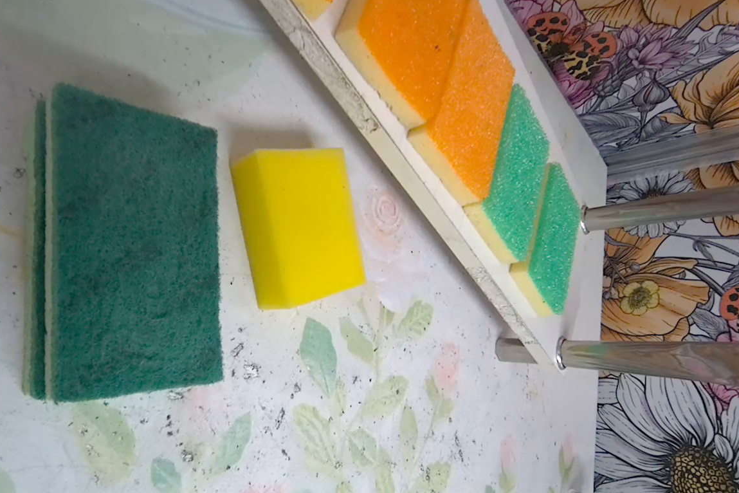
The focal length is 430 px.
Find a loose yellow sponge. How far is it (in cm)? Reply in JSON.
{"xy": [299, 228], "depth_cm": 25.7}
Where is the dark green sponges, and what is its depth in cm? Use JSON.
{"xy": [135, 241], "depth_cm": 18.2}
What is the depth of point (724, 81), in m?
0.632
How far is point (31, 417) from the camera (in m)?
0.189
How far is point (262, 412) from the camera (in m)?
0.270
